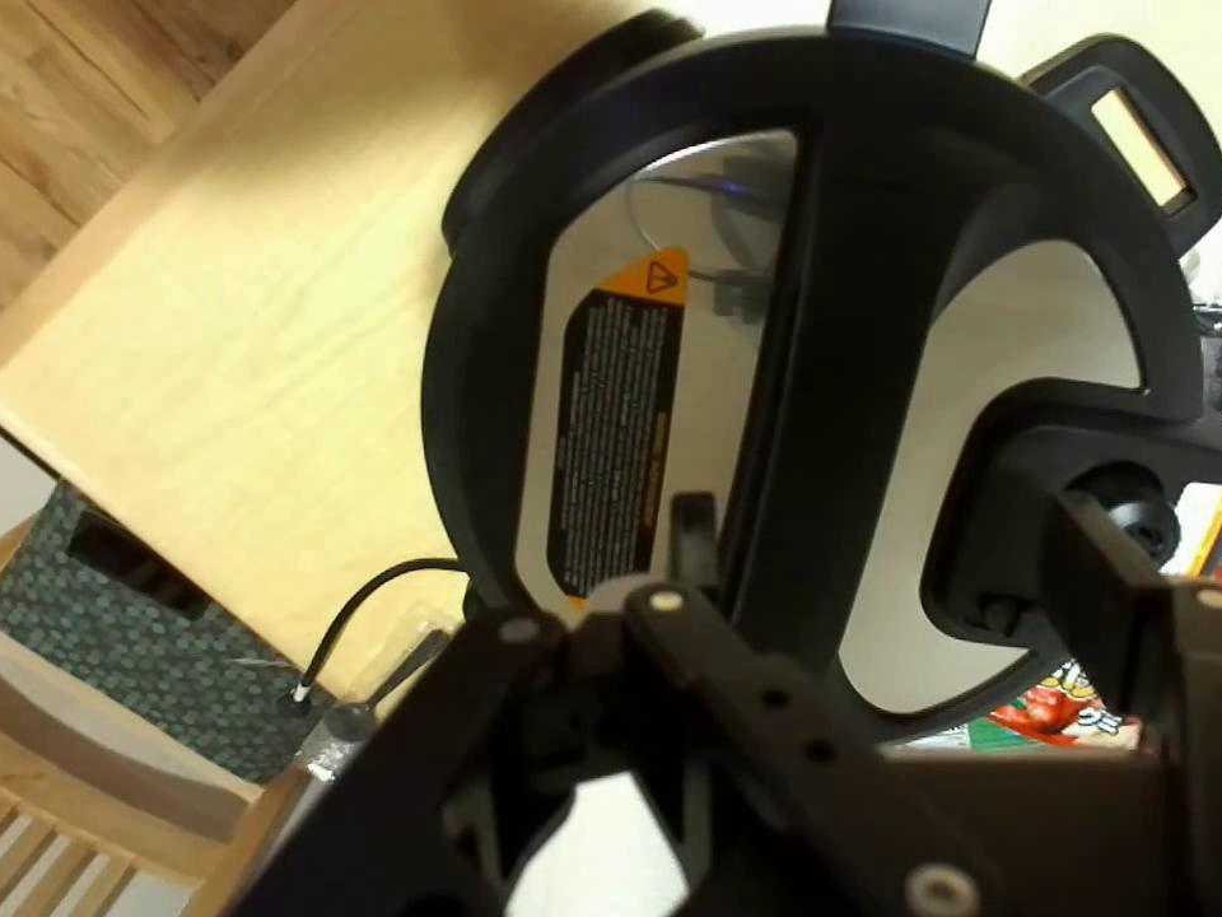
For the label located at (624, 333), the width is 0.037 m.
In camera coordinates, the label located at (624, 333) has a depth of 0.293 m.
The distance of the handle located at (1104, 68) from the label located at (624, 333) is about 0.170 m.
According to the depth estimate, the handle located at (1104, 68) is 0.289 m from the camera.
